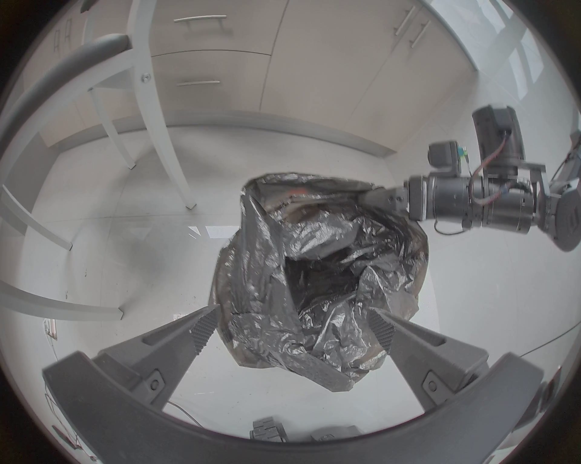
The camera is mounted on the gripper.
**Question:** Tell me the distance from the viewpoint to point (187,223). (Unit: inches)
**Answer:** 15.6 in

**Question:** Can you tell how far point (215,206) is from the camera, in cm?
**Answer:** 44.2 cm

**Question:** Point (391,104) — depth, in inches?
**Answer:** 19.2 in

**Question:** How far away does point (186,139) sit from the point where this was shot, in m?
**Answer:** 0.508 m

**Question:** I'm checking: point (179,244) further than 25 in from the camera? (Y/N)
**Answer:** N

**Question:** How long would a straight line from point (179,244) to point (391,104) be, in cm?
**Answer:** 95.4 cm

